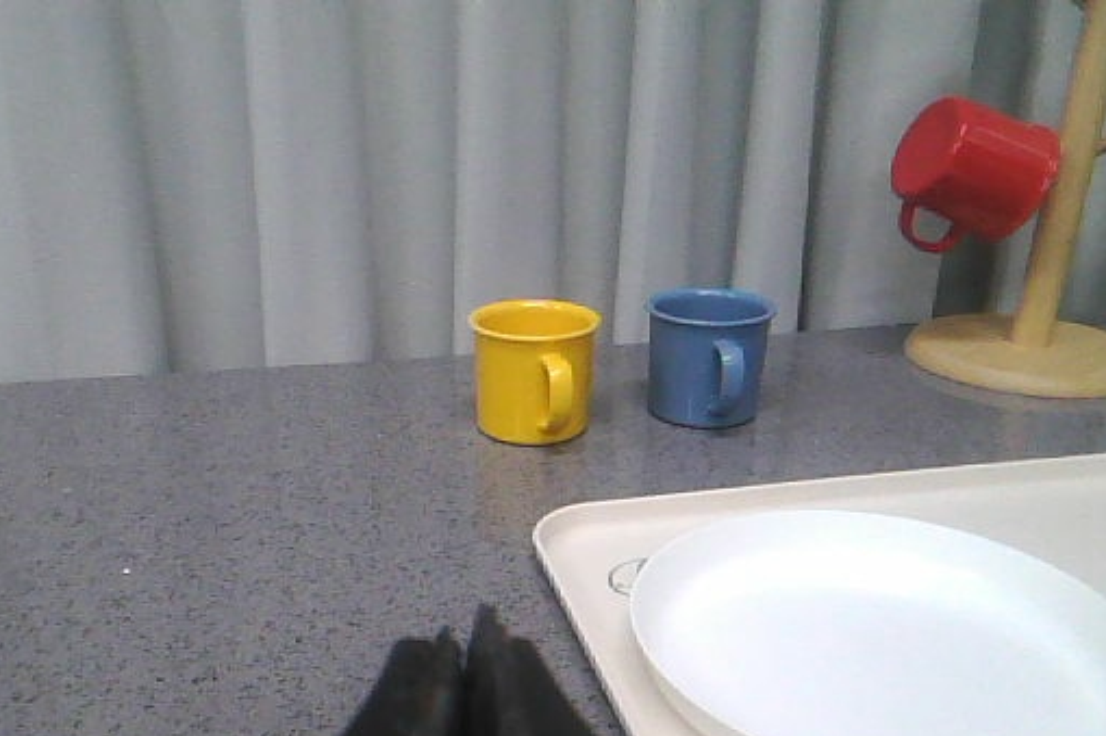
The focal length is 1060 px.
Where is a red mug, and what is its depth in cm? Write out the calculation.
Location: (972, 163)
Edges: (896, 156), (1037, 207)
Size in the image = √((1037 - 896)² + (207 - 156)²) = 150 px
Physical size ≈ 9.4 cm
Depth = focal length · physical size / size in the image = 1060 · 9.4 / 150 = 66.4 cm
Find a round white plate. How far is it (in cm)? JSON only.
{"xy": [889, 663], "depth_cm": 41.9}
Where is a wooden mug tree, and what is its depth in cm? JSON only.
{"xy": [1024, 352], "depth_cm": 73.5}
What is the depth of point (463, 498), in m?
0.565
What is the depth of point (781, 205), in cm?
78.4
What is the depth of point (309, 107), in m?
0.707
